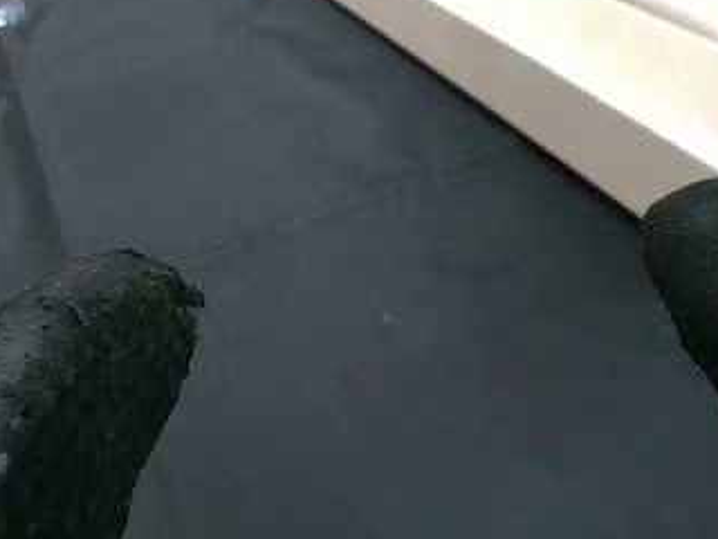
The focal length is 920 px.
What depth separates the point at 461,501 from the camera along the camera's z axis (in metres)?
0.219

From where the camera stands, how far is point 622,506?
0.692ft

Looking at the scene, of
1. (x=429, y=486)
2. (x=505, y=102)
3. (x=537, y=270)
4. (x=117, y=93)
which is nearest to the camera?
(x=429, y=486)

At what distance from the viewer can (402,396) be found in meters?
0.249

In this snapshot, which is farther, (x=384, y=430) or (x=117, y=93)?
(x=117, y=93)

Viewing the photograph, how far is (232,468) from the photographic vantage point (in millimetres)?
239

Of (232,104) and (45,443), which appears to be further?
(232,104)

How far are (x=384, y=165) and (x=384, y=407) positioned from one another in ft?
0.398

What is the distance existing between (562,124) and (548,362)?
0.320 ft

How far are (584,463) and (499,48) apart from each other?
16.9 cm

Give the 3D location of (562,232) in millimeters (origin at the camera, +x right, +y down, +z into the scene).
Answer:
(66, -12, 293)

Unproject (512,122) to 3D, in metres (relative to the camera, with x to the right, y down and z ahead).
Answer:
(0.058, -0.056, 0.342)

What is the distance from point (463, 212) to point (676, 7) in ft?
0.340

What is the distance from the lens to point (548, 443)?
0.749 feet

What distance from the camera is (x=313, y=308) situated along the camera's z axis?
284 millimetres

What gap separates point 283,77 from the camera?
0.417 meters

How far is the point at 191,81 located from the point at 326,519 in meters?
0.263

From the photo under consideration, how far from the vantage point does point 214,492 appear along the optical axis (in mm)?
234

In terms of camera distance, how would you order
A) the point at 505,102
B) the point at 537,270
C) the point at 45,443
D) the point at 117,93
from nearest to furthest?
the point at 45,443 < the point at 537,270 < the point at 505,102 < the point at 117,93

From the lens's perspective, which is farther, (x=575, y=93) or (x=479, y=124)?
(x=479, y=124)

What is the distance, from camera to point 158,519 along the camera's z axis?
0.230 m

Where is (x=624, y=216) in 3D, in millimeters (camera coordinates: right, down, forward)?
(87, -17, 295)
